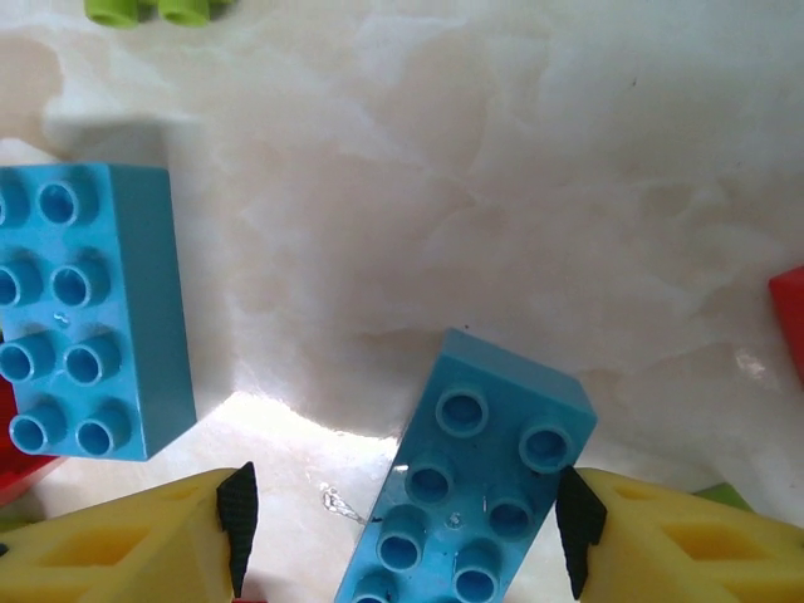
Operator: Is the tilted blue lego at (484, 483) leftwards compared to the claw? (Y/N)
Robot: N
